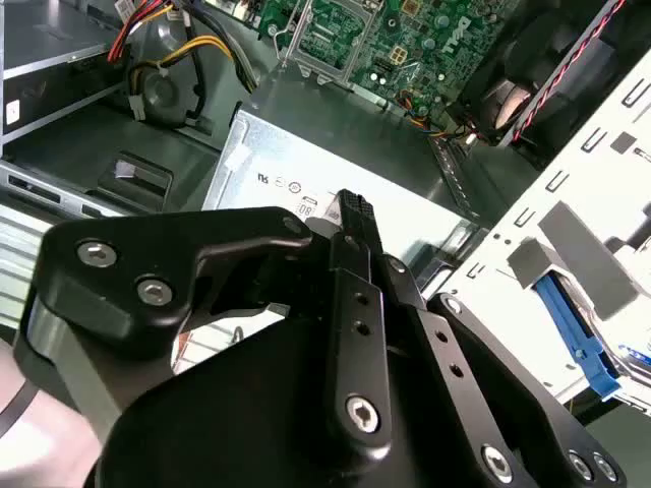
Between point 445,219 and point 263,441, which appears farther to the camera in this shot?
point 445,219

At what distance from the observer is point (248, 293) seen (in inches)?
4.28

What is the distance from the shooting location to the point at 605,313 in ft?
0.883

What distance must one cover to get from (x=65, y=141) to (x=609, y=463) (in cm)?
31.0

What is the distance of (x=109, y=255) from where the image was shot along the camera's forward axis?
74 mm

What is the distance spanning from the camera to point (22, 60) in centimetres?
20.8

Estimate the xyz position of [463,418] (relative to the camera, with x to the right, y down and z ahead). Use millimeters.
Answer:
(24, 31, 70)

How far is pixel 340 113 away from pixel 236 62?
0.094 meters

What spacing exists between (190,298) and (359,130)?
19.7 centimetres

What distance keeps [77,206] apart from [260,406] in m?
0.197

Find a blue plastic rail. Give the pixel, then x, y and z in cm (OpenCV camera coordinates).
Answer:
(576,328), at (20.4, 7.0, 32.2)

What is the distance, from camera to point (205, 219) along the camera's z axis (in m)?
0.099

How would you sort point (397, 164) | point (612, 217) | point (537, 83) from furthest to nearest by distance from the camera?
point (612, 217), point (397, 164), point (537, 83)

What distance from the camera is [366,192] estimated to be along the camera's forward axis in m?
0.210

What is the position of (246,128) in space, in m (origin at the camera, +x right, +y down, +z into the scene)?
(-0.038, -0.055, 0.195)

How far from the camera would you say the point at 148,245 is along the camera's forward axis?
0.081 m

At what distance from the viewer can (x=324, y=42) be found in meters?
0.294

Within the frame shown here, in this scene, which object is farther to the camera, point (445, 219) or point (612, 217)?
point (612, 217)
